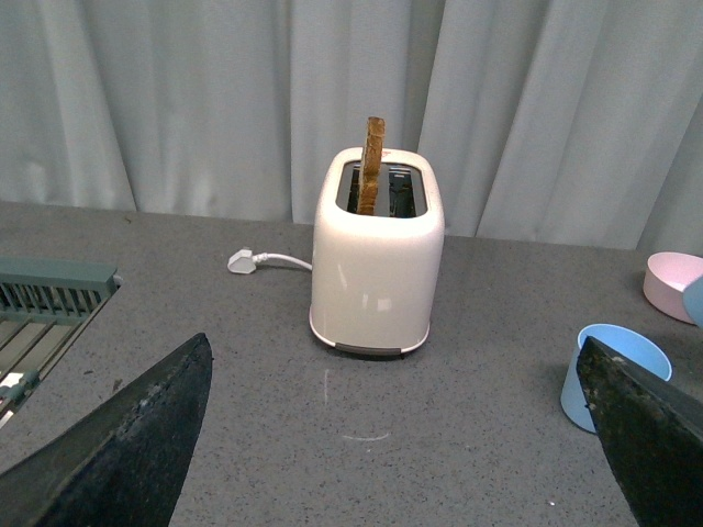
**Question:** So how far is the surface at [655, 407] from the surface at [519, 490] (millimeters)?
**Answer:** 342mm

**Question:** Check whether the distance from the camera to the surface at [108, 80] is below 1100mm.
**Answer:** yes

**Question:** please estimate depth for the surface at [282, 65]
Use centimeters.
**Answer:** 61cm

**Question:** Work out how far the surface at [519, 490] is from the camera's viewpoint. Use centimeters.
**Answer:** 36cm

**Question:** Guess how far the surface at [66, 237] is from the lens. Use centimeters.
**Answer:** 67cm

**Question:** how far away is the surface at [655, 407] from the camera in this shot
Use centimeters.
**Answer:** 8cm

